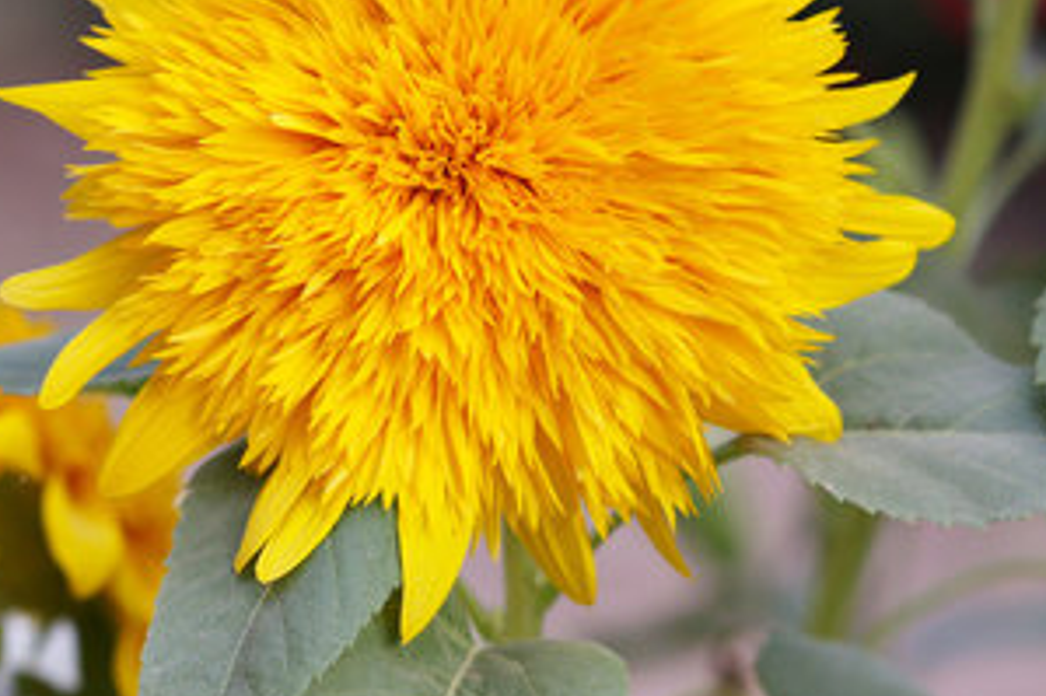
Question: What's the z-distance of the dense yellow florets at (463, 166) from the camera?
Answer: Approximately 47.1 cm

